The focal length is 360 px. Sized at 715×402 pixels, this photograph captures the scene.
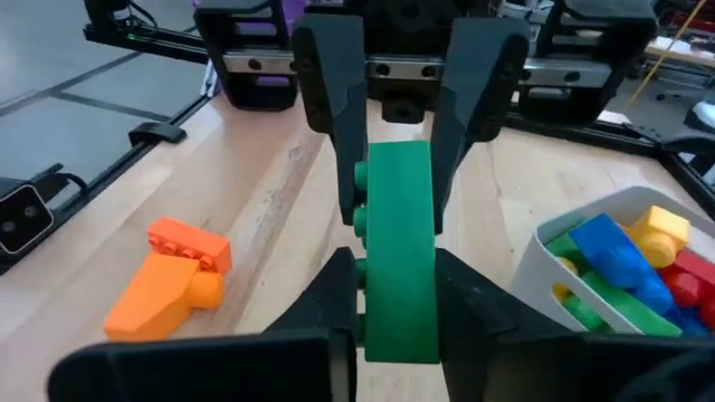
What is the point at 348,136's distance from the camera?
0.12 meters

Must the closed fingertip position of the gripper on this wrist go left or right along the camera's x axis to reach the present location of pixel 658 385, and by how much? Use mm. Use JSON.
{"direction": "right", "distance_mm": 20}

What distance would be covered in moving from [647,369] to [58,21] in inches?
145.68

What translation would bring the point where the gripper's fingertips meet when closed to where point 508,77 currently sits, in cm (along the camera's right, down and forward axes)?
(4.5, -6.6, 2.7)

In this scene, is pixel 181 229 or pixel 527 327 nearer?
pixel 527 327

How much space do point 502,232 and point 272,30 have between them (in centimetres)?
32.2

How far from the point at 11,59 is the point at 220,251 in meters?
2.83

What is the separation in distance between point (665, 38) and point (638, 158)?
1.84 meters

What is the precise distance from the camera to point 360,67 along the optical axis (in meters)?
0.13

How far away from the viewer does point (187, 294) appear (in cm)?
25.3

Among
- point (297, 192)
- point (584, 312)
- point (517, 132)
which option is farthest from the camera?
point (517, 132)

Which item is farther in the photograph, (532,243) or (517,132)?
(517,132)

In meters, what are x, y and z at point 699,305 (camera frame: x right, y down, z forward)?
(0.282, 0.084, 0.299)

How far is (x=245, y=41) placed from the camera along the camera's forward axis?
6.39 inches

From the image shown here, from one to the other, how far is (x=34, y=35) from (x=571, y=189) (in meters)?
3.34

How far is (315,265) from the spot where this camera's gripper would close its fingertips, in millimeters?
221

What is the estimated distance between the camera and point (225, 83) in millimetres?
175

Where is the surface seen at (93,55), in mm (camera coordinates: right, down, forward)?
(-1740, -966, 2327)

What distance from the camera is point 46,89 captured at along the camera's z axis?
1935mm

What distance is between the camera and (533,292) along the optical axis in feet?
0.93

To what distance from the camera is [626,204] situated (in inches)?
14.01

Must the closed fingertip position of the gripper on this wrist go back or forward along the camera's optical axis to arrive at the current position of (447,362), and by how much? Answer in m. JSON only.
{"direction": "back", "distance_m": 0.024}

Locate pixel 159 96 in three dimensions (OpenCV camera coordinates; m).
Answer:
(-1.163, -0.619, 2.071)

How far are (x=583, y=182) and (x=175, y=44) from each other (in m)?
0.69

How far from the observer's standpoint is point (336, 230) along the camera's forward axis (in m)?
0.36

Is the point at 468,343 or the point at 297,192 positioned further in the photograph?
the point at 297,192

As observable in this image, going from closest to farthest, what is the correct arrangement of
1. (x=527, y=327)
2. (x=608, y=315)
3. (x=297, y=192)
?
(x=527, y=327) → (x=608, y=315) → (x=297, y=192)
